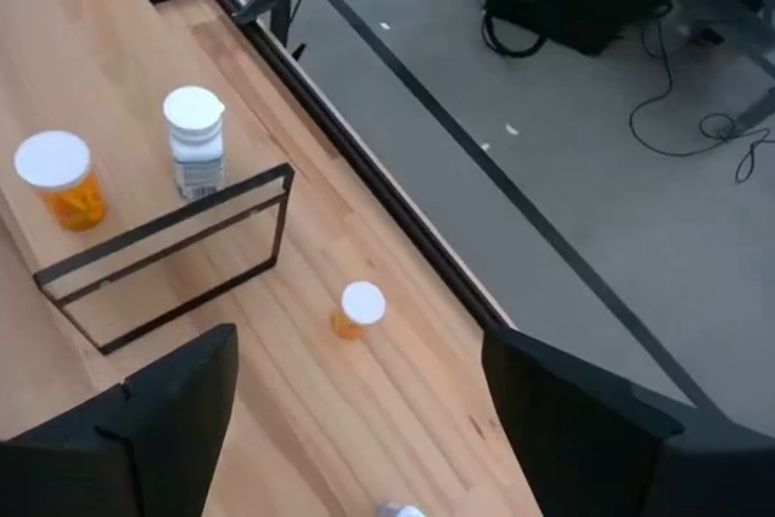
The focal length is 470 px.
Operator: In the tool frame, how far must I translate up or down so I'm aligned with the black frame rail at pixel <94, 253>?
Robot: 5.0 cm down
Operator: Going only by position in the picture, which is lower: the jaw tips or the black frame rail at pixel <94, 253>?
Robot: the jaw tips
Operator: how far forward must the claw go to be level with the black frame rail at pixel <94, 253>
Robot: around 20.2 cm
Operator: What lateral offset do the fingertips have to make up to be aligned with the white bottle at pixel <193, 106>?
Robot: 10.0 cm to the left
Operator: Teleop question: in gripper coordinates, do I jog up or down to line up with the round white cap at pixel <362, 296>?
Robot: down
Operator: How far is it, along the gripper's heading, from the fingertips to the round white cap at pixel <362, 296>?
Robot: around 32.9 cm
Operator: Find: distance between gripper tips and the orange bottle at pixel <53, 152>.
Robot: around 28.6 cm
